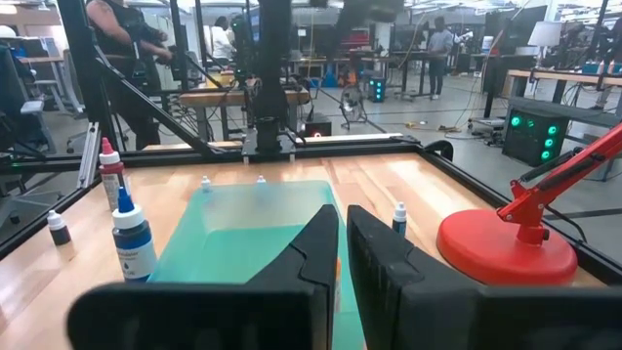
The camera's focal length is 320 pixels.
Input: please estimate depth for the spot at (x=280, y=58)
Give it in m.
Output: 0.63 meters
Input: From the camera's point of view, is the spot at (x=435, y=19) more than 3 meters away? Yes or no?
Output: Yes
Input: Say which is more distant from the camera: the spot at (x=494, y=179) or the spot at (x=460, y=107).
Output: The spot at (x=460, y=107)
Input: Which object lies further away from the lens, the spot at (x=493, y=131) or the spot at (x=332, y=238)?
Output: The spot at (x=493, y=131)
